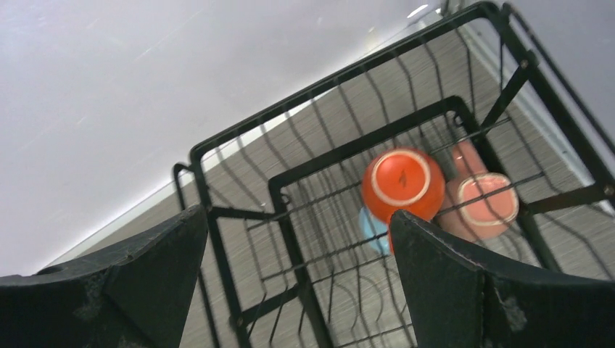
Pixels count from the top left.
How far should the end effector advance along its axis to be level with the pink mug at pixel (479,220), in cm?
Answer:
7.9 centimeters forward.
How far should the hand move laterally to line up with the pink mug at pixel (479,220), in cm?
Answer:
Looks like 17.3 centimeters right.
